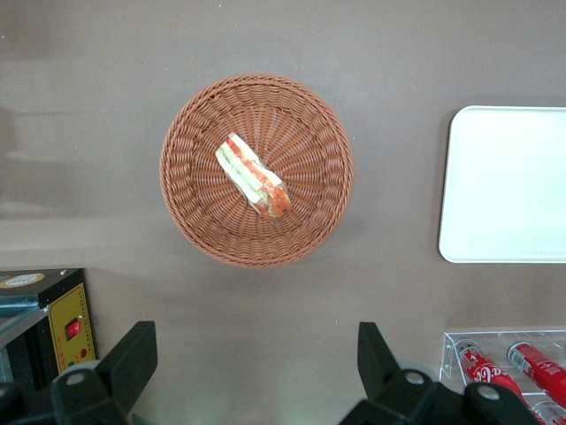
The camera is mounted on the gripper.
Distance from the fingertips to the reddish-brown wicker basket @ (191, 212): 0.419 metres.
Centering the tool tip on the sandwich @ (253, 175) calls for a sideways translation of 0.030 metres left.
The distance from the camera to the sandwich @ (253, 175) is 0.467 metres.
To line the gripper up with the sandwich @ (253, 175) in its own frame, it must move 0.057 metres up.
